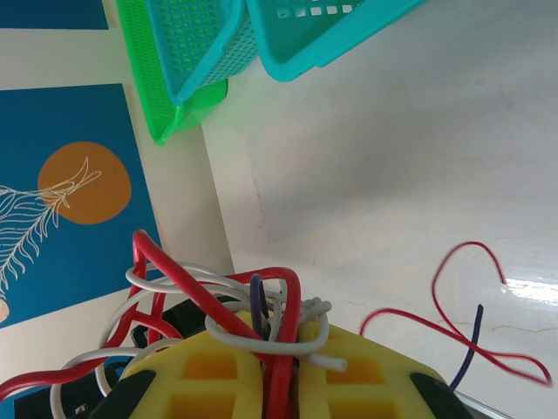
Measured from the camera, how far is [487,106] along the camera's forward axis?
0.23 meters

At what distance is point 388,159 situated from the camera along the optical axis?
309 millimetres

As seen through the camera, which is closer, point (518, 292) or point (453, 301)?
point (518, 292)

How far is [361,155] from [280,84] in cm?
16.1

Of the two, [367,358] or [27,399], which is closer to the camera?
[367,358]

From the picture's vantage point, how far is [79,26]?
0.66 meters

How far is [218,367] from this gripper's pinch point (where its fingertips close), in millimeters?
26

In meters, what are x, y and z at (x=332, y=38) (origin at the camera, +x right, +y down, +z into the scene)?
(0.031, -0.096, 0.191)

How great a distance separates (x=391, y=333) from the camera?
0.36m

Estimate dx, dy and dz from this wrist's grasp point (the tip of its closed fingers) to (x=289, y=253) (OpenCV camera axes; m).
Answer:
(0.017, 0.032, 0.418)

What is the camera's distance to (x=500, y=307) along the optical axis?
250mm

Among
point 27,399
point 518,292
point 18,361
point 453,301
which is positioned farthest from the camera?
point 18,361

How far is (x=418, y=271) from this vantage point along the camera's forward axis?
309mm

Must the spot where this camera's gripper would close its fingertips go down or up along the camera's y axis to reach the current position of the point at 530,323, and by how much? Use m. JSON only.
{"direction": "down", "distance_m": 0.045}

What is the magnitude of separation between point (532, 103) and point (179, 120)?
44.4 cm

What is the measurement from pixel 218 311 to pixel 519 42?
0.24m

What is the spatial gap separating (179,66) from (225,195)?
10.95 inches

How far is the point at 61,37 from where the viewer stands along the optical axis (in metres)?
0.65

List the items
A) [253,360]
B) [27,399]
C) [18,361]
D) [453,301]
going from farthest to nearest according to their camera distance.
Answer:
1. [18,361]
2. [453,301]
3. [27,399]
4. [253,360]

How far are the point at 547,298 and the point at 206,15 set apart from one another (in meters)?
0.51

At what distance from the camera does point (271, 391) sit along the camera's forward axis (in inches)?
2.47

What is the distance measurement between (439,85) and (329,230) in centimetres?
20.8

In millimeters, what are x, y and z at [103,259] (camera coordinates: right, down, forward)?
(-344, 99, 673)

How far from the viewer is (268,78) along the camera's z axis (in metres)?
0.45

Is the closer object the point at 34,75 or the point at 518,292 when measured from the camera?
the point at 518,292

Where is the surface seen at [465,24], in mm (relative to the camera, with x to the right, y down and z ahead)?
(125, -123, 226)

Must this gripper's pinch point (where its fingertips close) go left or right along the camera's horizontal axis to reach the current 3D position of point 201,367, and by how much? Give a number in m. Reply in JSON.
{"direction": "left", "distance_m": 0.017}
